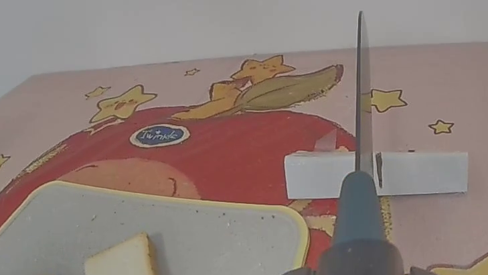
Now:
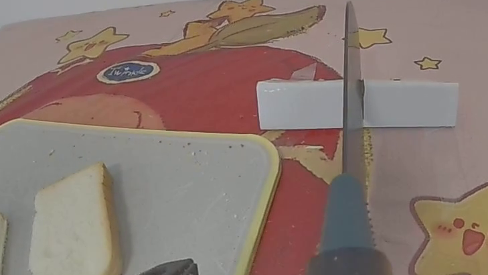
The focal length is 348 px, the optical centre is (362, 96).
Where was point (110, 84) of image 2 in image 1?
[143, 147]
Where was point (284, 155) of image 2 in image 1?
[312, 226]
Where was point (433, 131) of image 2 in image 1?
[446, 199]
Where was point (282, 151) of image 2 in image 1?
[310, 221]
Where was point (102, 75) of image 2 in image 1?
[134, 138]
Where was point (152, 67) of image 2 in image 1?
[182, 131]
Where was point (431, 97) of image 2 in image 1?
[444, 169]
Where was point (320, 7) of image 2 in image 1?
[338, 66]
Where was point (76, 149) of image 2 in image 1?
[117, 216]
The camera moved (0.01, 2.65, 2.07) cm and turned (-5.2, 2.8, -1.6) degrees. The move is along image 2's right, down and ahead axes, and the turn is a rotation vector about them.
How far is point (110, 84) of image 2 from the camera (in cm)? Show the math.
In image 1: (143, 147)
Lens distortion: too large to triangulate
Estimated depth ≈ 25.7 cm
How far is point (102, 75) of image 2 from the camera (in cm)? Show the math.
In image 1: (134, 138)
Lens distortion: too large to triangulate
Estimated depth ≈ 26.9 cm
